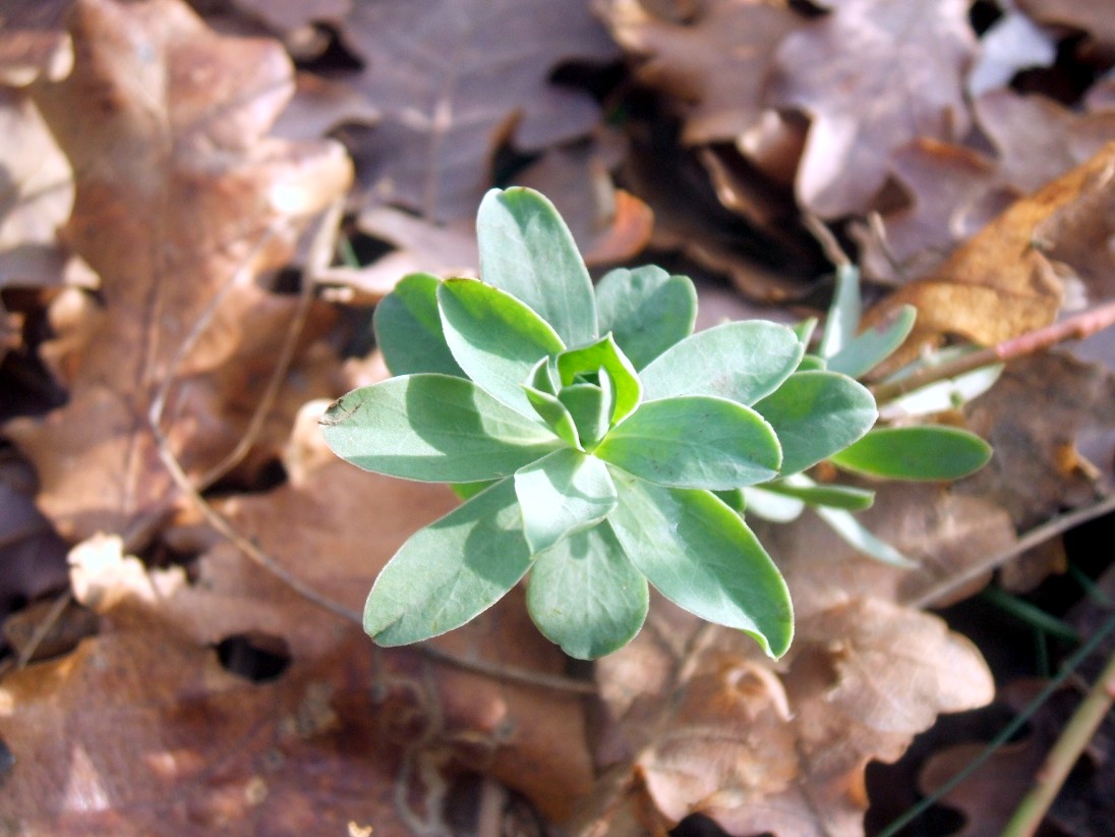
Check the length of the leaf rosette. 6 centimetres
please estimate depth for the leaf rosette 15 centimetres
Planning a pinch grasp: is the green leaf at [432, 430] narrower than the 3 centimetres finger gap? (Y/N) Y
